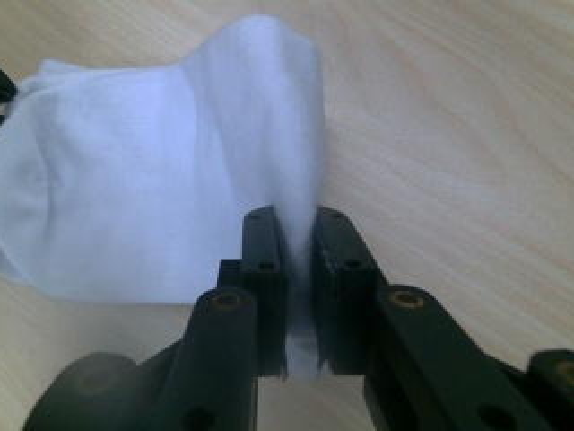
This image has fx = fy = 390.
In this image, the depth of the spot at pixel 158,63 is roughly 15.8 cm.
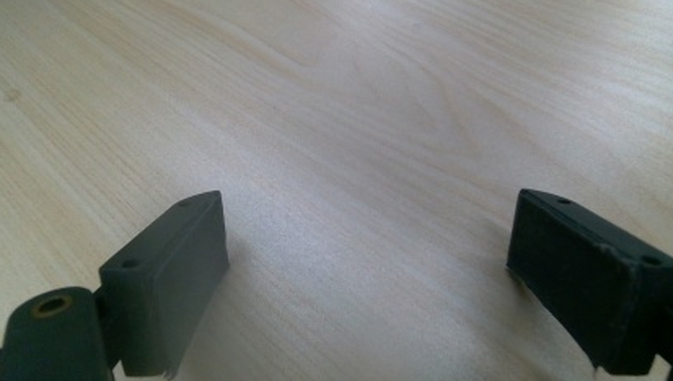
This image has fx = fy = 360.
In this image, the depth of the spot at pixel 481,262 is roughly 10.2 cm.
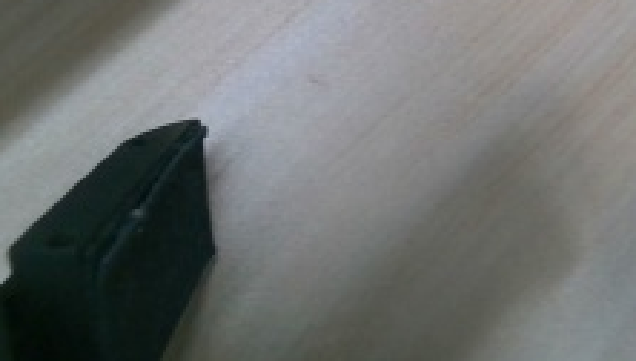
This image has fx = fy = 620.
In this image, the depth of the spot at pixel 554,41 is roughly 11.9 cm.
